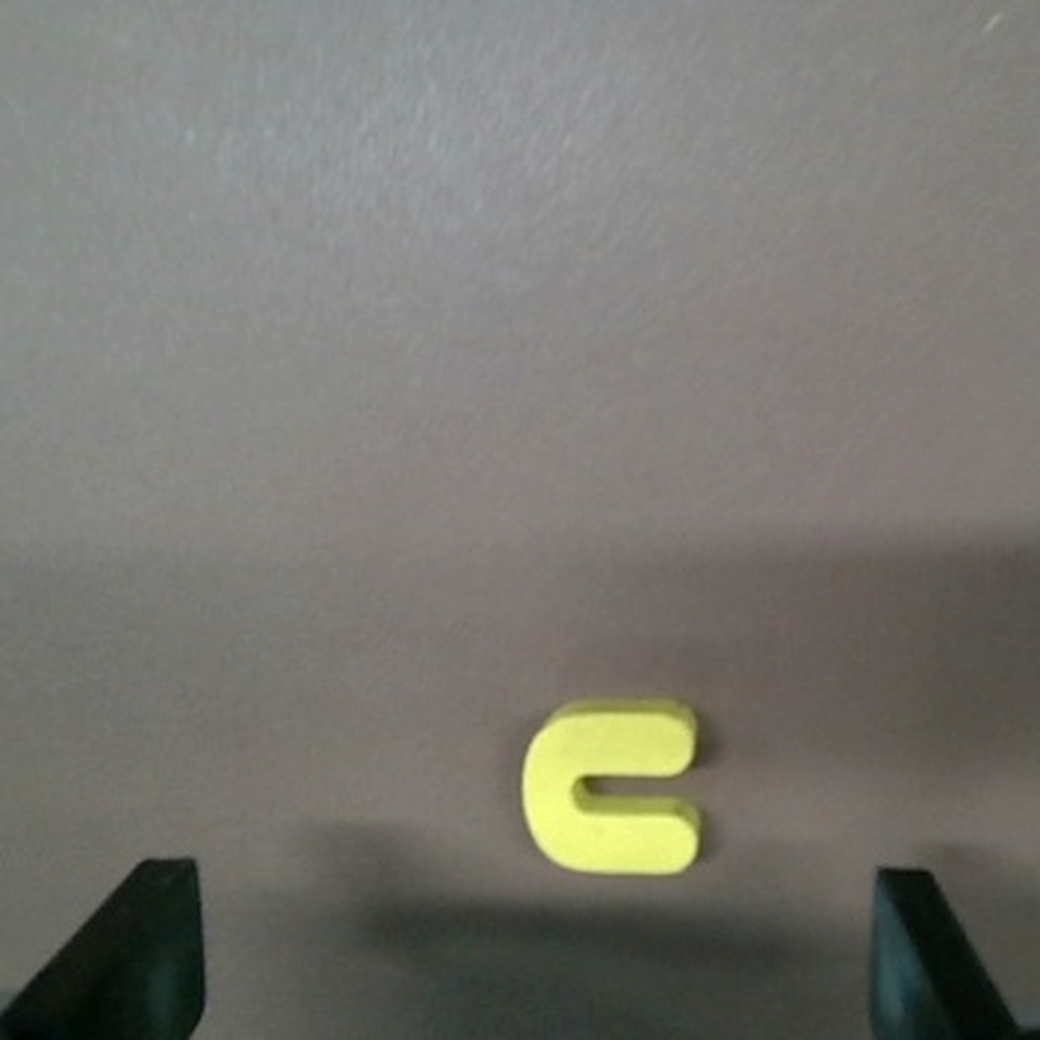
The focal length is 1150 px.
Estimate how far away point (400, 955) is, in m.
0.177
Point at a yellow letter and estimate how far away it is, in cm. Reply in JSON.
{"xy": [586, 828], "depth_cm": 16.3}
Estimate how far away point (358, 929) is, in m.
0.177
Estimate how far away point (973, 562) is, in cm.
15.7
